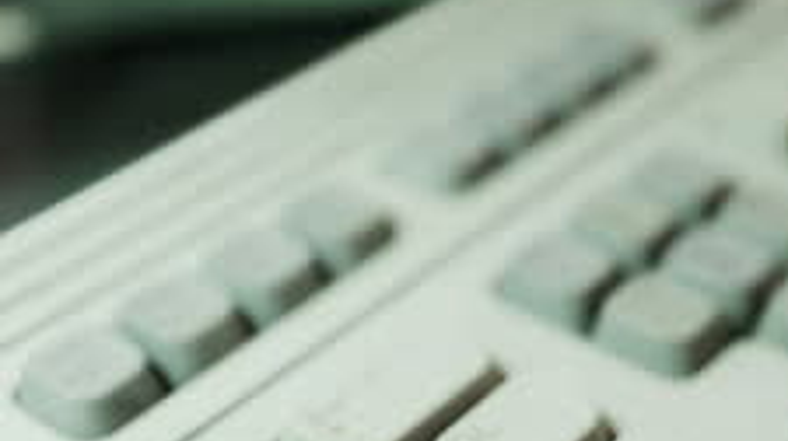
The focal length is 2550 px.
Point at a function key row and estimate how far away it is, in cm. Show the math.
Position in the image: (201, 313)
Edges: (33, 414), (379, 204)
Size in the image = √((379 − 33)² + (414 − 204)²) = 405 px
True size ≈ 5.6 cm
Depth = focal length × true size ÷ size in the image = 2550 × 5.6 ÷ 405 = 35.3 cm
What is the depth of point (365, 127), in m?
0.406
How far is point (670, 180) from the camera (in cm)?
39.0
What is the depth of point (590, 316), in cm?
36.4
